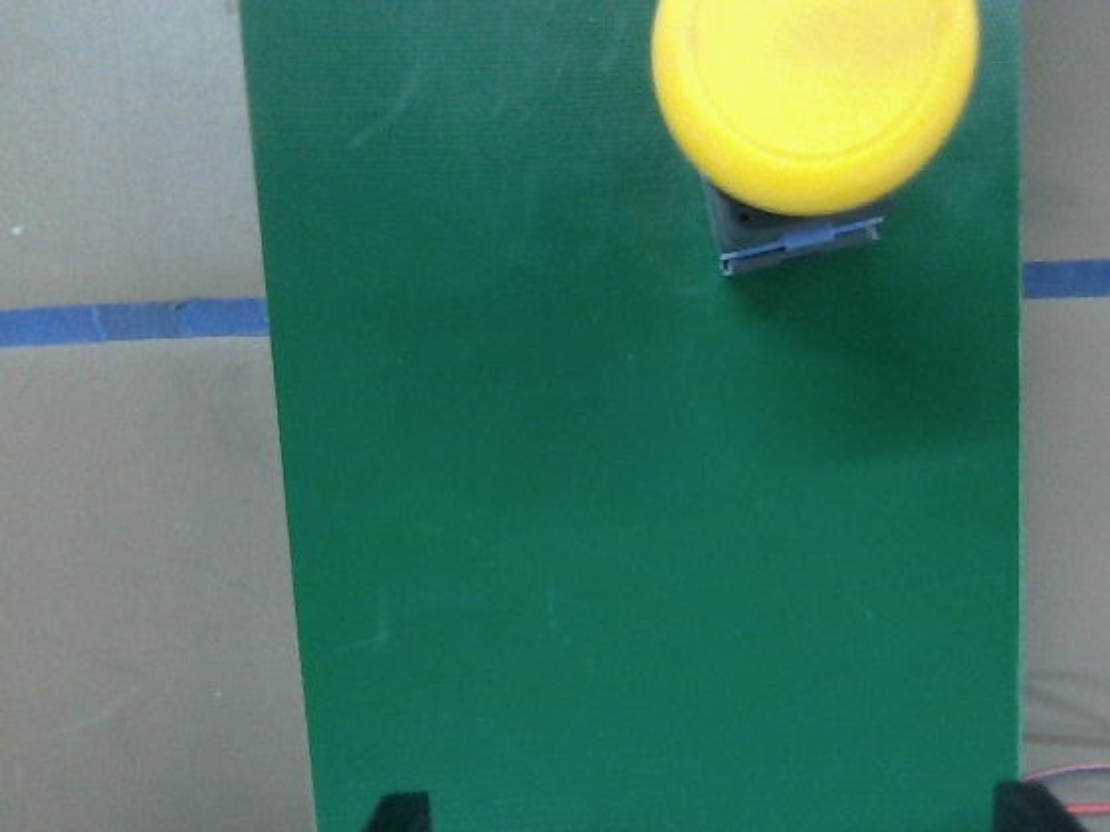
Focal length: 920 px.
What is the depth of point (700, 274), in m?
0.181
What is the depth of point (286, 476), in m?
0.183
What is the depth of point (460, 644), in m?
0.189
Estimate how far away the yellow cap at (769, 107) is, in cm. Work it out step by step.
Real span: about 3.8 cm
Edge pixels: (661, 107), (962, 107)
Span in pixels = 962 - 661 = 301 px
Depth = focal length * real span / span in pixels = 920 * 3.8 / 301 = 11.6 cm
